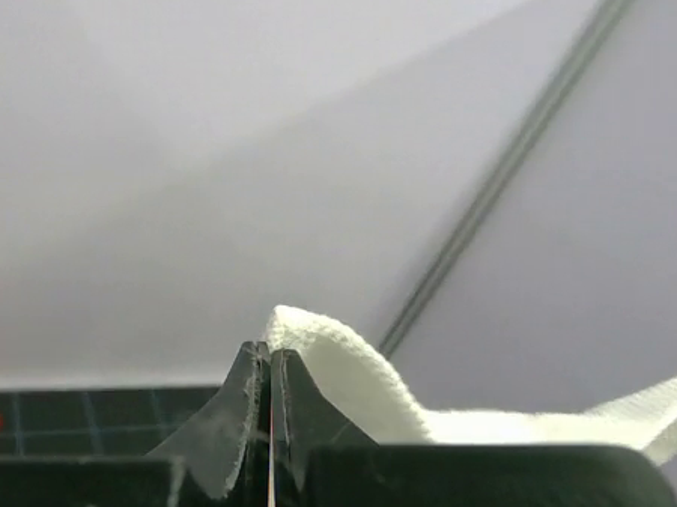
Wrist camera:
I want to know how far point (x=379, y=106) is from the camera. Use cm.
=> 86.9
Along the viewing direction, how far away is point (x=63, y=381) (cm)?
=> 86.7
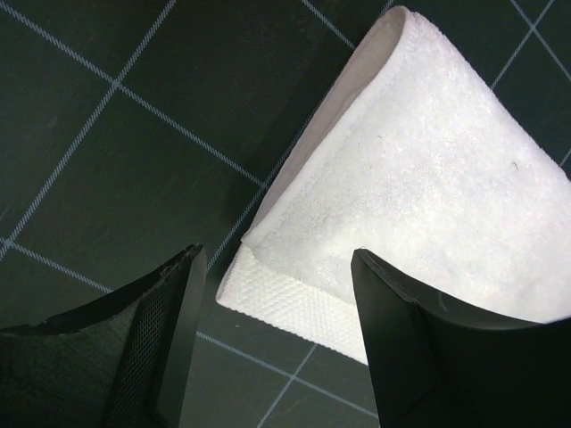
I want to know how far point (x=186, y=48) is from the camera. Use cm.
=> 20.1
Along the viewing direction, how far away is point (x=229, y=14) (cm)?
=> 20.4
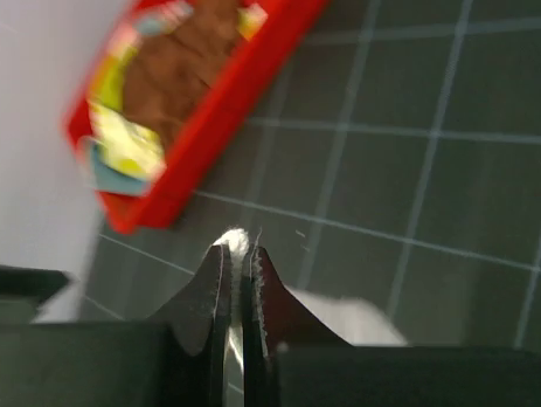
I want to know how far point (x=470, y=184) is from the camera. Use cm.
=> 42.8
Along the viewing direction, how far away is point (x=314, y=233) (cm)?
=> 51.8
